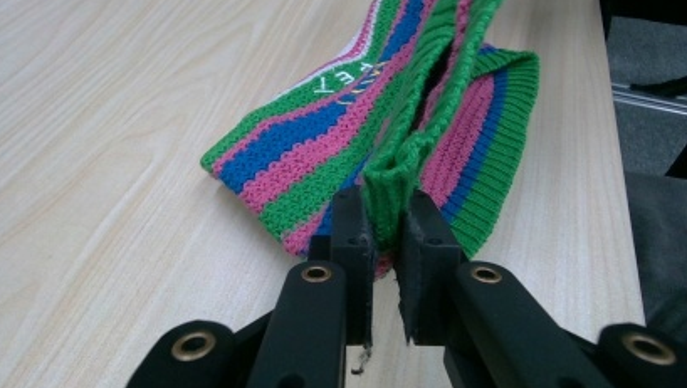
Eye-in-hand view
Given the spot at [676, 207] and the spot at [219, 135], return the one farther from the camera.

The spot at [676, 207].

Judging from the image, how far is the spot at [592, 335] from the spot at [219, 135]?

192 millimeters.

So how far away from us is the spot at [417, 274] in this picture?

79 millimeters.

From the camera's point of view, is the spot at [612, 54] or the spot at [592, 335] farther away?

The spot at [612, 54].

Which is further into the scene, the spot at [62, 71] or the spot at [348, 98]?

The spot at [62, 71].

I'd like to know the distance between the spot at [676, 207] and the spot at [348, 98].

275 millimeters.

